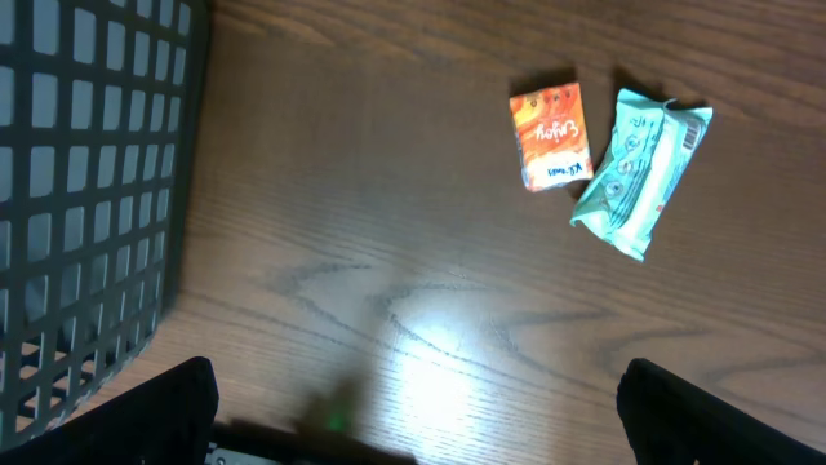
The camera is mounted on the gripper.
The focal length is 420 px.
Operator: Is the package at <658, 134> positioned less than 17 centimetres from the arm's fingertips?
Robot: No.
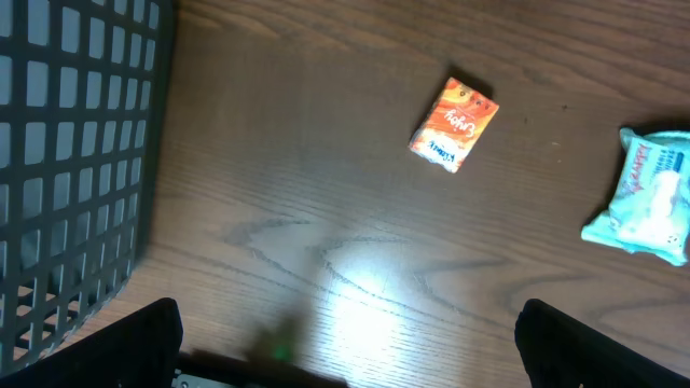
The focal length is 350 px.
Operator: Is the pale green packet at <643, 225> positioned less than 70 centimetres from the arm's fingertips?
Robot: Yes.
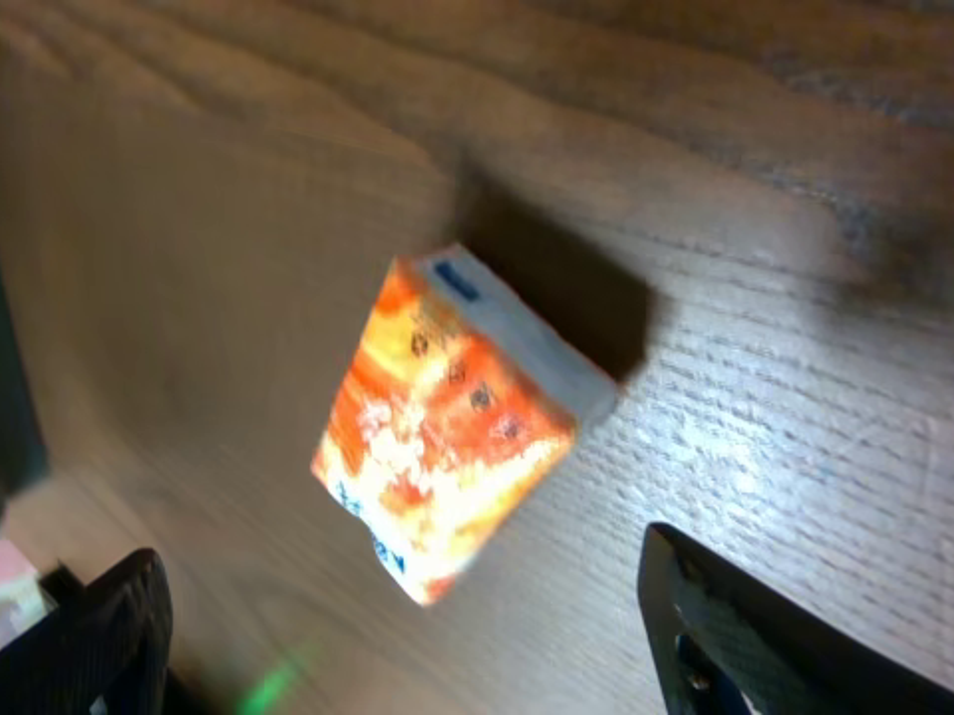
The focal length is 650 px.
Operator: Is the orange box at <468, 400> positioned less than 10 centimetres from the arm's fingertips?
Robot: Yes.
